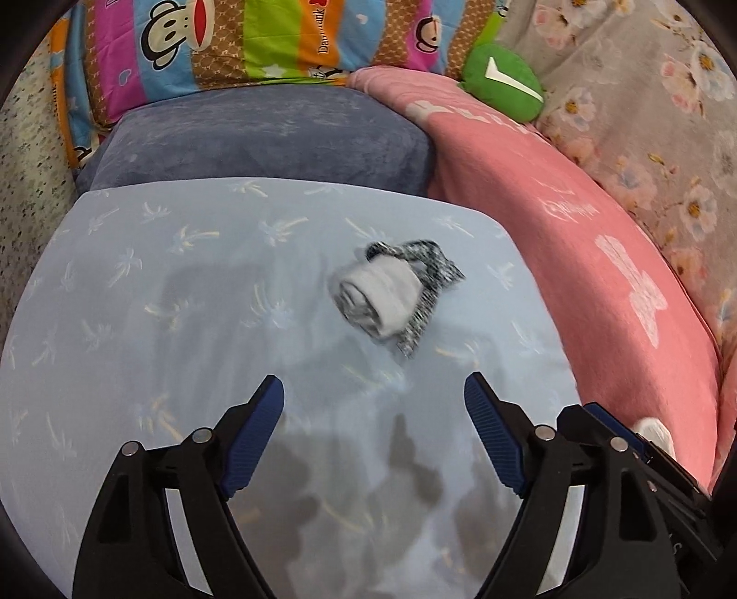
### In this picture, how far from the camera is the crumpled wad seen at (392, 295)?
Maybe 8.1 in.

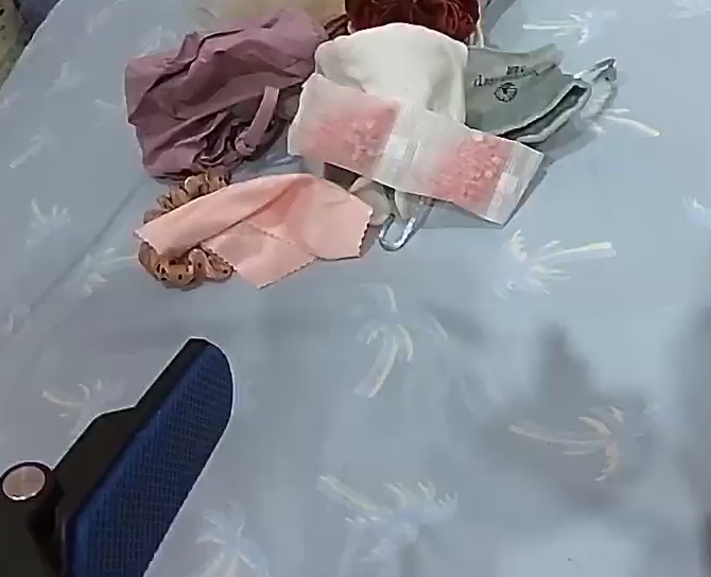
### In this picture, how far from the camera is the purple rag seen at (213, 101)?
Maybe 14.0 in.

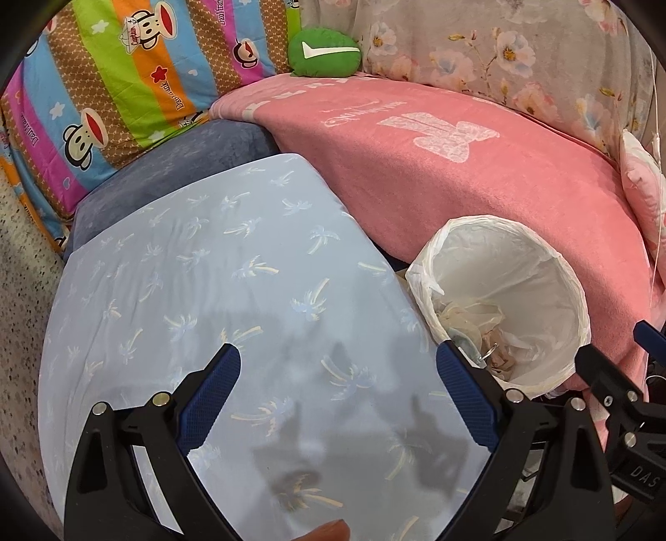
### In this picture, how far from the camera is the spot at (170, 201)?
Maybe 16.9 in.

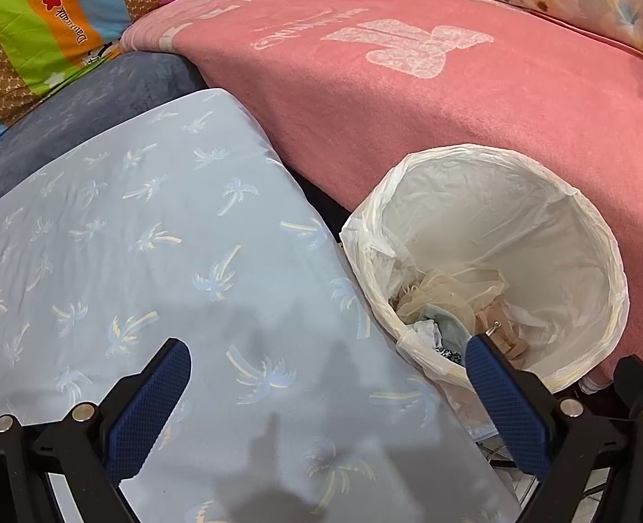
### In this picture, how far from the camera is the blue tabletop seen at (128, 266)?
Maybe 11.1 in.

